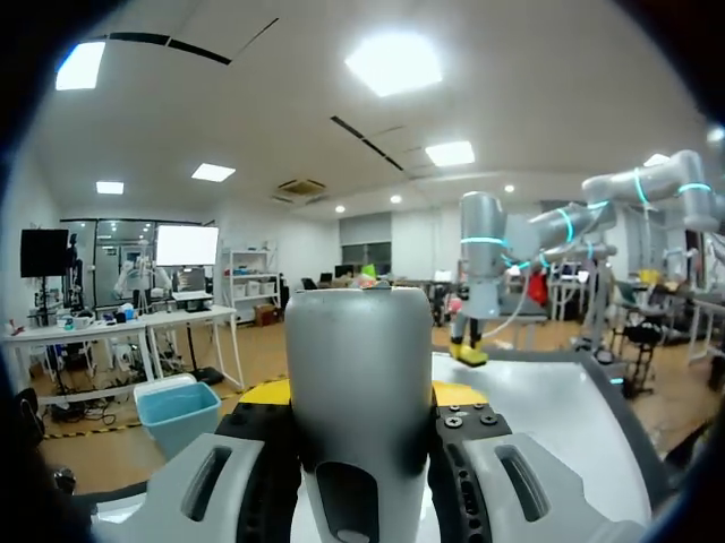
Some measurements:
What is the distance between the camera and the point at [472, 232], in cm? About 48.3 centimetres.
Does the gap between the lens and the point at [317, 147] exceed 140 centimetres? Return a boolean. True
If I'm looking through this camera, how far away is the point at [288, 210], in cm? About 534.5 centimetres.
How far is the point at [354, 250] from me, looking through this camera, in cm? About 620.3 centimetres.
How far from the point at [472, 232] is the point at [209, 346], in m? About 3.736 metres.
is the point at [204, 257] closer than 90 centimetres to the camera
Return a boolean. False
